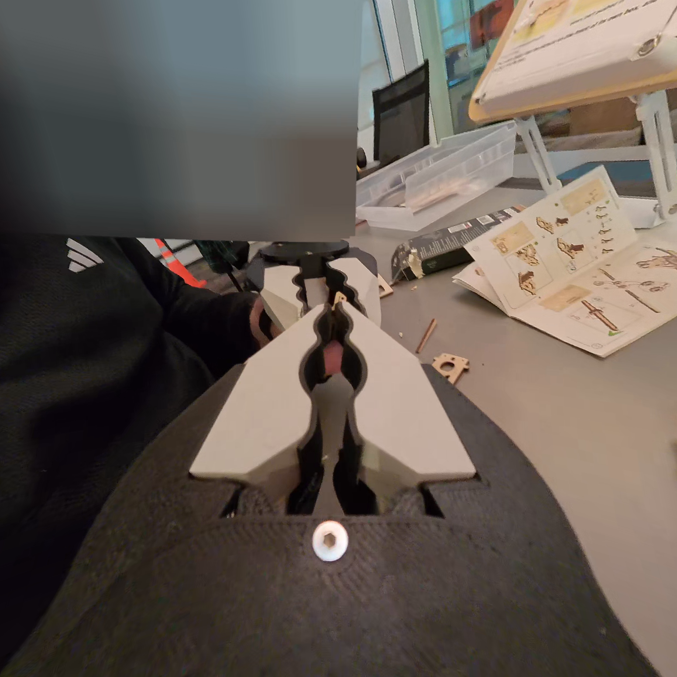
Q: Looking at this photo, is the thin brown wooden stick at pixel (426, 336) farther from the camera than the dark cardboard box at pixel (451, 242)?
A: no
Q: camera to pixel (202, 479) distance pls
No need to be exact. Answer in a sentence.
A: Pixel (202, 479) appears at a camera distance of 62 mm.
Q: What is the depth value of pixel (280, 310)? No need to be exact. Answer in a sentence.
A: From the viewpoint of this photo, pixel (280, 310) is 165 mm away.
